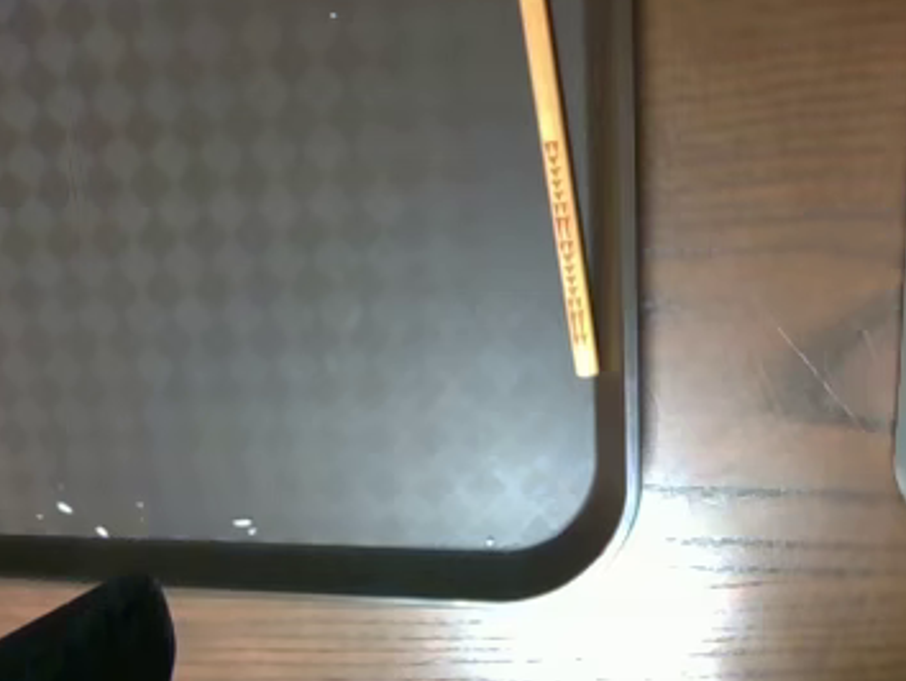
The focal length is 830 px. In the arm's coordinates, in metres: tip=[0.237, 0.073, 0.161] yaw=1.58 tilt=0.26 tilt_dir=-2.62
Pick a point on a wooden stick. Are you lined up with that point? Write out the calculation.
Wooden stick: pixel (572, 213)
Spot straight below the gripper: (624, 339)
Gap right in the picture ≈ -0.017 m
Gap up in the picture ≈ 0.038 m
Picture right, in the arm's axes = (cos(yaw), sin(yaw)) = (cos(1.58), sin(1.58)) = (-0.009, 1.000)
Picture up, in the arm's axes = (-sin(yaw), cos(yaw)) = (-1.000, -0.009)
Move = gap right × picture right + gap up × picture up = -0.017 × (-0.009, 1.000) + 0.038 × (-1.000, -0.009) = (-0.038, -0.017) m
Goal = tip + move = (0.237, 0.073) + (-0.038, -0.017) = (0.199, 0.056) m
Length of the move = √((-0.038)² + (-0.017)²) = 0.042 m
Lined up (within 0.02 m)? 0.042 ≥ 0.02, so no
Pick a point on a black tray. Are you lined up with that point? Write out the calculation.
Black tray: pixel (144, 188)
Spot straight below the gripper: (624, 339)
Gap right in the picture ≈ -0.158 m
Gap up in the picture ≈ 0.045 m
Picture right, in the arm's axes = (cos(yaw), sin(yaw)) = (cos(1.58), sin(1.58)) = (-0.009, 1.000)
Picture up, in the arm's axes = (-sin(yaw), cos(yaw)) = (-1.000, -0.009)
Move = gap right × picture right + gap up × picture up = -0.158 × (-0.009, 1.000) + 0.045 × (-1.000, -0.009) = (-0.044, -0.158) m
Goal = tip + move = (0.237, 0.073) + (-0.044, -0.158) = (0.193, -0.085) m
Length of the move = √((-0.044)² + (-0.158)²) = 0.164 m
Lined up (within 0.02 m)? 0.164 ≥ 0.02, so no
